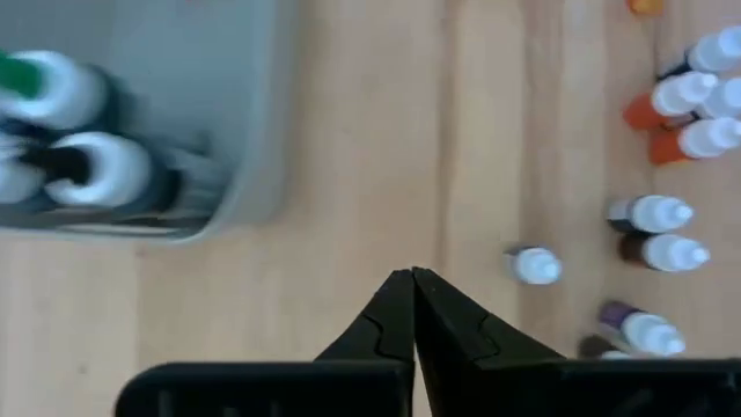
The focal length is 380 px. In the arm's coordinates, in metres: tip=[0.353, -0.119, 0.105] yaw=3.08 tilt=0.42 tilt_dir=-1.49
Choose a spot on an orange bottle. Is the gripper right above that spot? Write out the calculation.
Orange bottle: at (683, 90)
Where the gripper would land: (403, 257)
Offset right in the image ≈ 0.134 m
Offset up in the image ≈ 0.082 m
Image right, in the arm's axes = (cos(yaw), sin(yaw)) = (cos(3.08), sin(3.08)) = (-0.998, 0.062)
Image up, in the arm's axes = (-sin(yaw), cos(yaw)) = (-0.062, -0.998)
Move = offset right × image right + offset up × image up = 0.134 × (-0.998, 0.062) + 0.082 × (-0.062, -0.998) = (-0.139, -0.074) m
Goal = tip + move = (0.353, -0.119) + (-0.139, -0.074) = (0.214, -0.193) m
Distance to move = √((-0.139)² + (-0.074)²) = 0.157 m
Lined up (within 0.02 m)? 0.157 ≥ 0.02, so no
